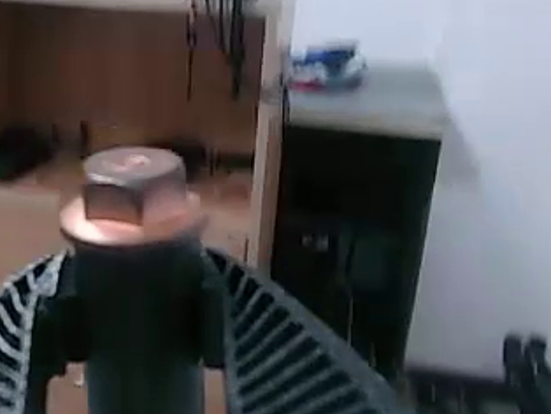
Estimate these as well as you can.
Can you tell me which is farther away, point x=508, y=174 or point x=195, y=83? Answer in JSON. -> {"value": "point x=508, y=174"}
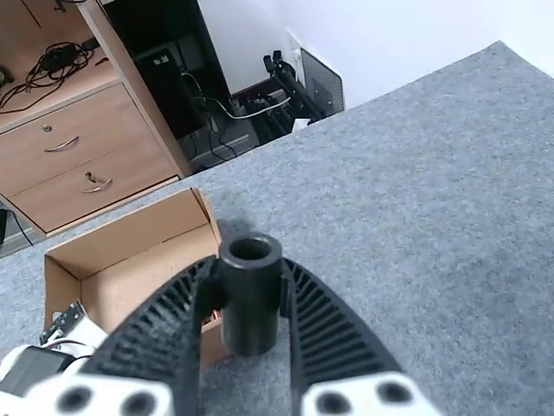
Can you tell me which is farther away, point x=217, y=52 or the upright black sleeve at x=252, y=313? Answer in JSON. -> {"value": "point x=217, y=52"}
